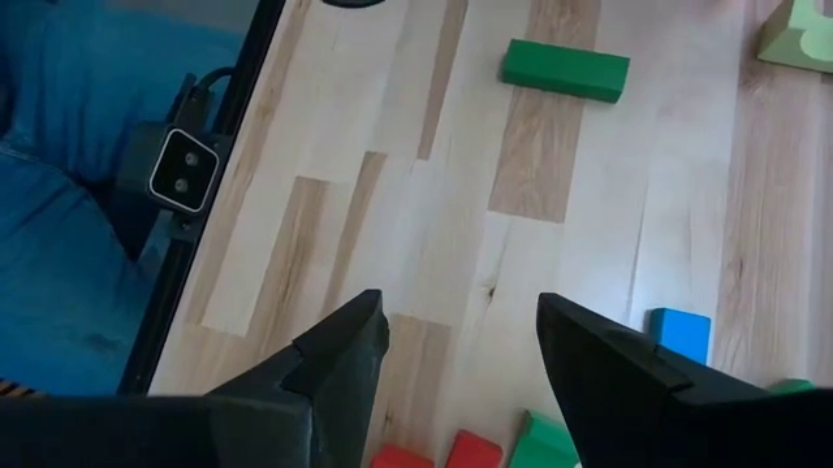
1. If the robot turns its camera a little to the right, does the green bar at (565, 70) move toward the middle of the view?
Yes.
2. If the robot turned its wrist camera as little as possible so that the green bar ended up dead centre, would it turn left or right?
Right.
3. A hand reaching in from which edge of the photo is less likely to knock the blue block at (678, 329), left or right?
Left.
